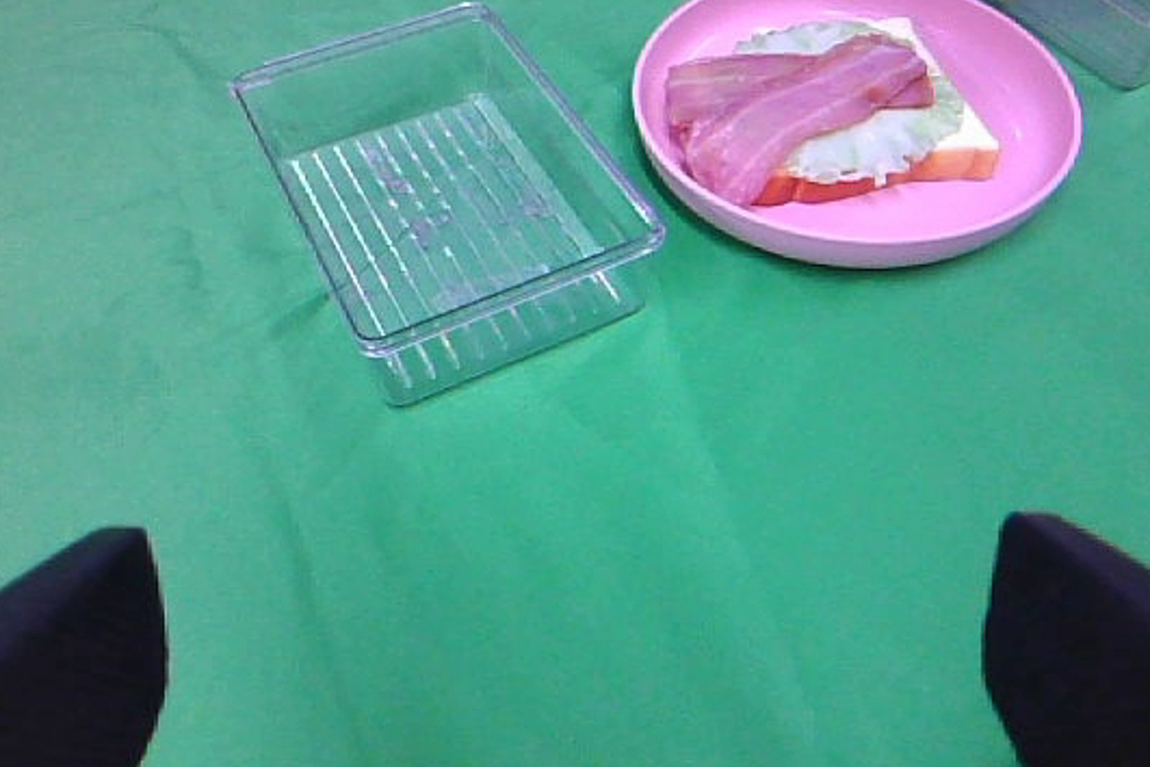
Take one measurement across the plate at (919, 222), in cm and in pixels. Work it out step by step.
True size ~ 20.8 cm
Opposite edges: (635, 117), (1079, 117)
Size in the image = 1079 - 635 = 444 px
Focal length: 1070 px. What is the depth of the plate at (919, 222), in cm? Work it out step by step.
Distance = focal length * true size / size in the image = 1070 * 20.8 / 444 = 50.1 cm
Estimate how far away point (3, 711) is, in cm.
8.9
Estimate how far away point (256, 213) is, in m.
0.518
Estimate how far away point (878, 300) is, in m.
0.471
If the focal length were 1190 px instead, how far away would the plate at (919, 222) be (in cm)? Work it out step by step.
Distance = focal length * true size / size in the image = 1190 * 20.8 / 444 = 55.7 cm
